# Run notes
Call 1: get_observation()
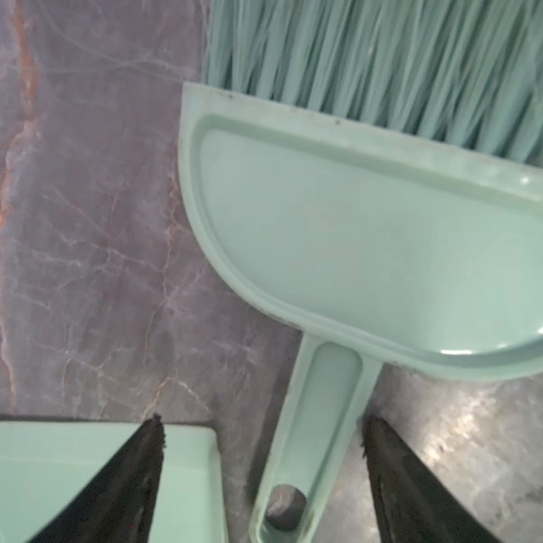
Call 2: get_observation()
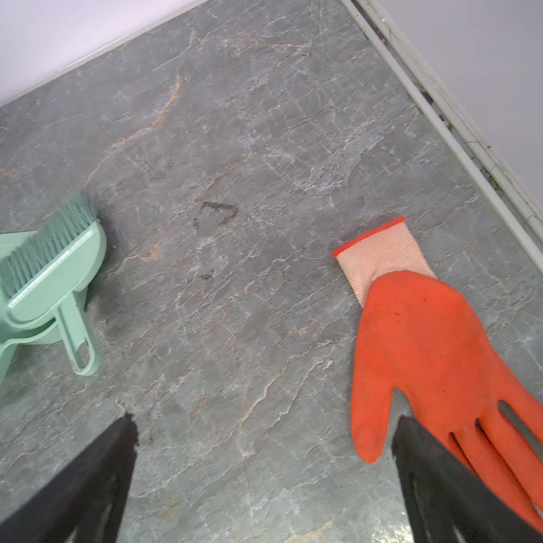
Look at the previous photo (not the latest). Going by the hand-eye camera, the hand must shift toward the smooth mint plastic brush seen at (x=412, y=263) up.
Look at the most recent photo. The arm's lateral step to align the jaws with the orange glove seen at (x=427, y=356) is 123 millimetres to the right.
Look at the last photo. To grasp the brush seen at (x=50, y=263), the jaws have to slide left.
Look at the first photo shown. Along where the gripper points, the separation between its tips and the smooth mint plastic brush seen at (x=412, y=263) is 12 millimetres.
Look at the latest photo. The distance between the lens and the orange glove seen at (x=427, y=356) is 226 millimetres.
